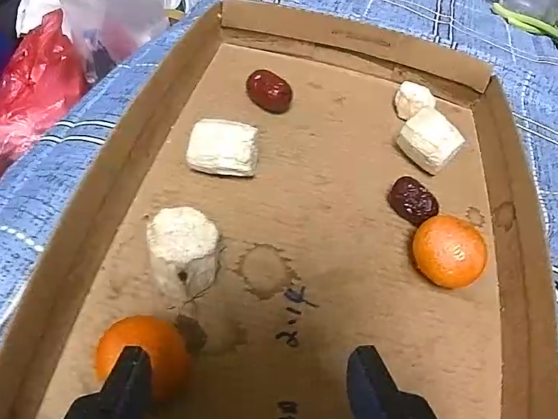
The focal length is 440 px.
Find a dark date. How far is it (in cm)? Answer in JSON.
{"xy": [266, 88], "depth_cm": 24.1}
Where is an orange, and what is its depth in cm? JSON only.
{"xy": [448, 248], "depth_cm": 17.5}
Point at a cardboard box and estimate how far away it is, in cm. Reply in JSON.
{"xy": [314, 229], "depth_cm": 20.6}
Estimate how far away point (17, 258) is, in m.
0.179
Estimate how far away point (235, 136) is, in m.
0.203
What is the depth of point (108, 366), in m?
0.139
